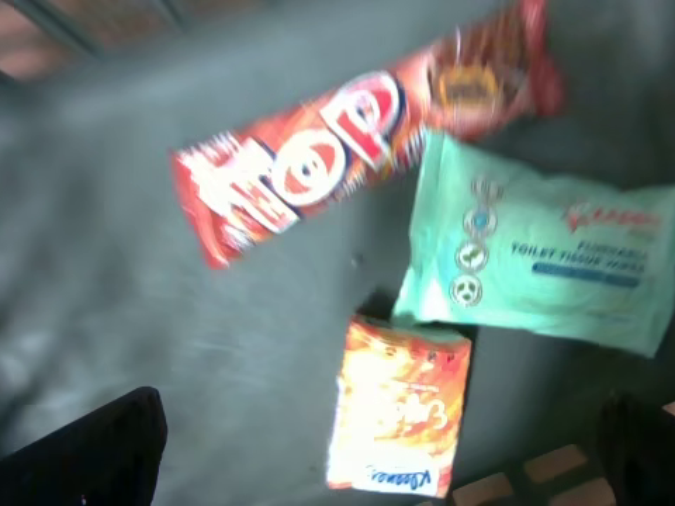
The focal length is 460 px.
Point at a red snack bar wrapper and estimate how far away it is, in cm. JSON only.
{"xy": [259, 177], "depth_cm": 18.7}
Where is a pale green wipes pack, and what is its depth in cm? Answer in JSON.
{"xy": [547, 253], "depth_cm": 19.6}
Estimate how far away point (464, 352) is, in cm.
19.4
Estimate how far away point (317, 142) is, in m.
0.19
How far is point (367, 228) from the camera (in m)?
0.21
